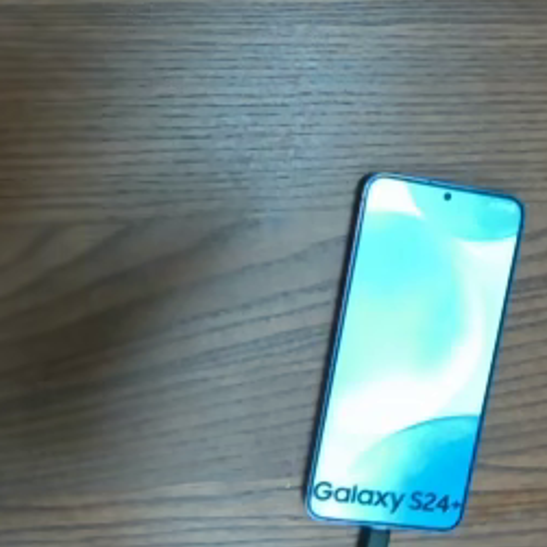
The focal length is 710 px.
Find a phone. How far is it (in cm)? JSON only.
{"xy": [439, 229], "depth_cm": 31.0}
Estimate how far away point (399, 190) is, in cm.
30.6
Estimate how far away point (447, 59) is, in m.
0.31
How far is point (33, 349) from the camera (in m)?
0.30
